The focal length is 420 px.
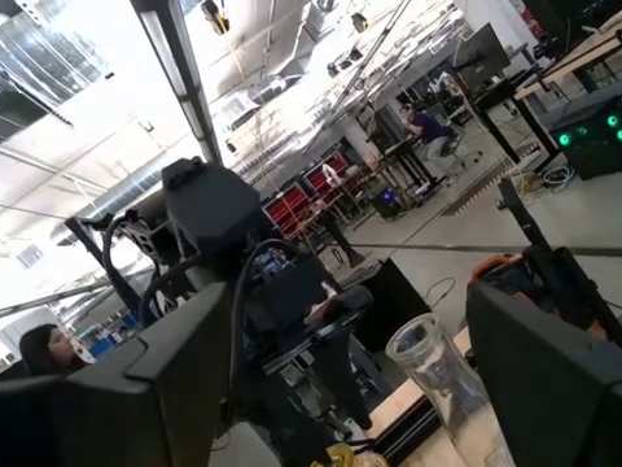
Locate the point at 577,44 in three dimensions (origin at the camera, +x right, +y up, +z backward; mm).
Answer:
(1886, 1335, -2887)

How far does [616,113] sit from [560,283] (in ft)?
5.404

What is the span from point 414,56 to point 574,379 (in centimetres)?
511.9

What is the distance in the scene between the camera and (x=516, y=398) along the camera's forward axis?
0.271ft

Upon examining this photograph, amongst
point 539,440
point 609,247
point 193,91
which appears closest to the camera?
point 539,440

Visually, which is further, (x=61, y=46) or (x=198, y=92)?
(x=198, y=92)

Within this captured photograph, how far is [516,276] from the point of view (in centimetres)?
156.5

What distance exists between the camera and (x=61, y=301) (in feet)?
14.588

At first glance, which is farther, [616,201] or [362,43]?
[362,43]

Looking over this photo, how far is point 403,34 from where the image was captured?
4.599 metres

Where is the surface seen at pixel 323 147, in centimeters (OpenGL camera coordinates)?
(15.2, 104.0, -506.7)

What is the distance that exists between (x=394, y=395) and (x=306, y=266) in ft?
2.249

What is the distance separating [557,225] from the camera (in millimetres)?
2568

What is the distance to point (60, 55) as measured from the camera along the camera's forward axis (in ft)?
7.310

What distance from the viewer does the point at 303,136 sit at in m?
5.067

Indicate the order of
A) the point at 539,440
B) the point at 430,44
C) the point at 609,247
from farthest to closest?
the point at 430,44, the point at 609,247, the point at 539,440

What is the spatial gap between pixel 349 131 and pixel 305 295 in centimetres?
487.3

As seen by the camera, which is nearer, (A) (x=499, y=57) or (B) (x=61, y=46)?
(B) (x=61, y=46)

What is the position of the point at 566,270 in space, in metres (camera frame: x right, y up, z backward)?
(0.889, -0.128, -1.425)

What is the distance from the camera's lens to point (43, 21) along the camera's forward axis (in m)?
2.009

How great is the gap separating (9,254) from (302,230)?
309.4 cm

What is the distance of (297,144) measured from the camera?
5.093 m

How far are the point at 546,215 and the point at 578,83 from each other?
1093mm
